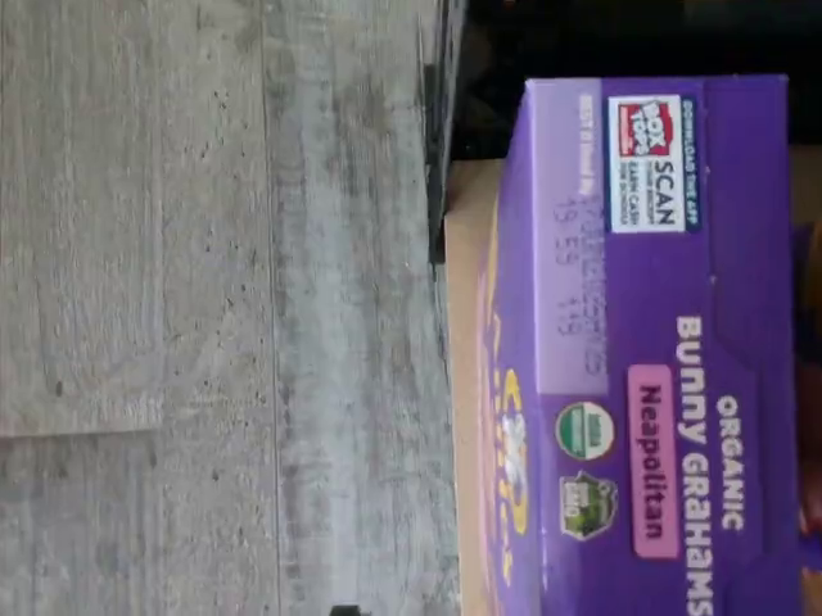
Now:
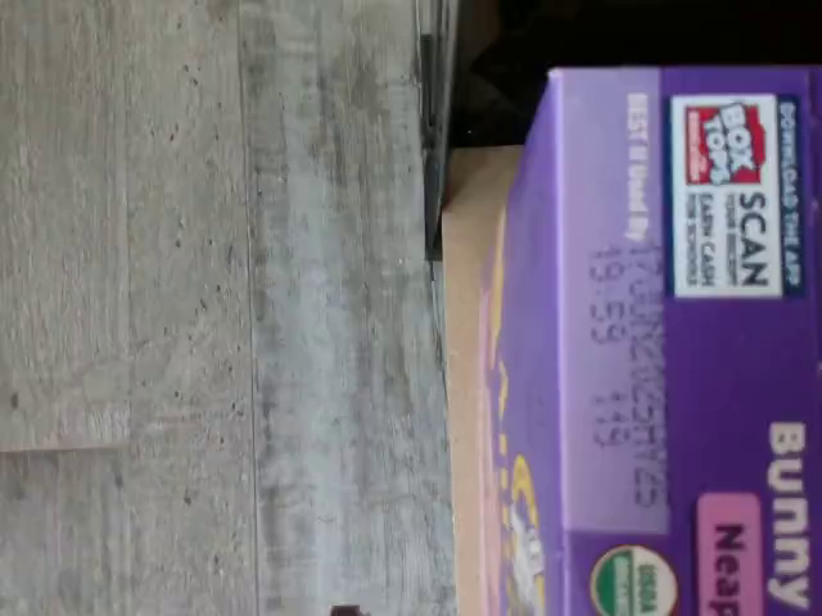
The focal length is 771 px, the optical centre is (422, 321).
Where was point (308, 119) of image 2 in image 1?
[324, 139]
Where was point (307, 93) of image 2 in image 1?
[323, 115]
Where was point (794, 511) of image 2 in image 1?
[694, 377]
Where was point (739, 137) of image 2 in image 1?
[655, 124]
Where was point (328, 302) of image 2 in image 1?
[341, 300]
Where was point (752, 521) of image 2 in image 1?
[665, 383]
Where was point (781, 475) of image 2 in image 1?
[685, 352]
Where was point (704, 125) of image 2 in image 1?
[631, 116]
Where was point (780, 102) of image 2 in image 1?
[683, 100]
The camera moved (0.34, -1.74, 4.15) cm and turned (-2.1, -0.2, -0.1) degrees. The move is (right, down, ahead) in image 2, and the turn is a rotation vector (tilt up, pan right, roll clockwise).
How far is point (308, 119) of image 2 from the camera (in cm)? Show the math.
Same point in image 1: (324, 139)
Lens distortion: small
Corrected for the turn = (324, 139) rotated by (2.1, 0.2, 0.1) degrees = (326, 109)
Disparity in x = 326 - 308 = 18 px
Pixels from centre = 326 - 422 = -96 px
Depth = (focal length * move right - pixels from centre * move ahead) / disparity = (771 * 0.34 - (-96) * 4.15) / 18 = (262.14 - (-398.4)) / 18 = 660.54 / 18 = 36.7 cm
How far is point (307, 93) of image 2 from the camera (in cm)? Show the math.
Same point in image 1: (323, 115)
Lens distortion: small
Corrected for the turn = (323, 115) rotated by (2.1, 0.2, 0.1) degrees = (325, 84)
Disparity in x = 325 - 307 = 18 px
Pixels from centre = 325 - 422 = -97 px
Depth = (focal length * move right - pixels from centre * move ahead) / disparity = (771 * 0.34 - (-97) * 4.15) / 18 = (262.14 - (-402.55)) / 18 = 664.69 / 18 = 36.9 cm
